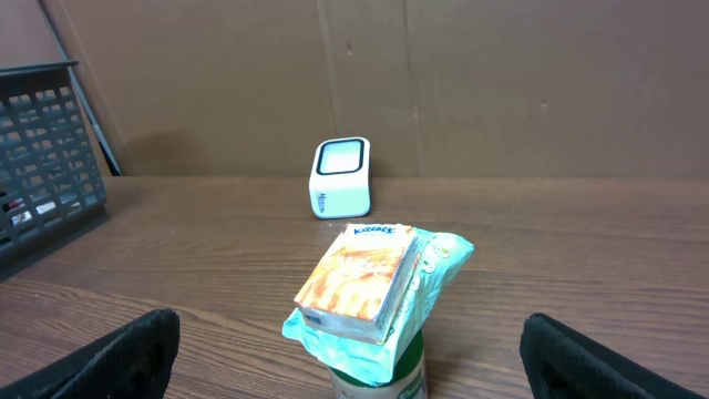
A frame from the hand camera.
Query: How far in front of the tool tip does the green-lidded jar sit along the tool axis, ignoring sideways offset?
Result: In the pointing direction, the distance still to close between the jaws and the green-lidded jar is 8.5 centimeters.
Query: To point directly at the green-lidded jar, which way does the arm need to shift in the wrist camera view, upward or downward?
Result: For the fingers to point right at the green-lidded jar, the wrist-cam view says move down.
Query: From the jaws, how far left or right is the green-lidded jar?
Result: The lateral move that lines the hand up with the green-lidded jar is 3.6 centimeters right.
